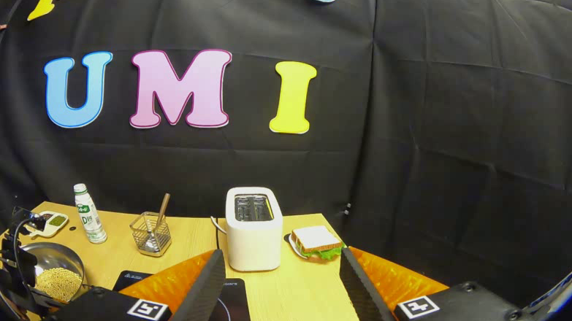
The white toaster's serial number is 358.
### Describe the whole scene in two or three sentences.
A light wooden table holds a white toaster, a sandwich, a white and green bottle, a small wire basket and a metal bowl of yellowish grains. Behind it hangs a black cloth with large colorful letters on it. Two gripper fingers with orange parts and black-and-white markers reach in from the bottom.

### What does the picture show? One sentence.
The picture shows a gripper in front of a wooden table with a white toaster, a sandwich and other kitchen items, against a black cloth with colorful letters.

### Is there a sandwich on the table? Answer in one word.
Yes

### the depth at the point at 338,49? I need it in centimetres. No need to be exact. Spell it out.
Ninety-nine centimetres.

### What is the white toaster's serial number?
The white toaster's serial number is 358.

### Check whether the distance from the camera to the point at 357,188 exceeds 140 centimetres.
No.

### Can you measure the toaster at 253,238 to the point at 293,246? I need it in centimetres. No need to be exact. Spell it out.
Eighteen centimetres.

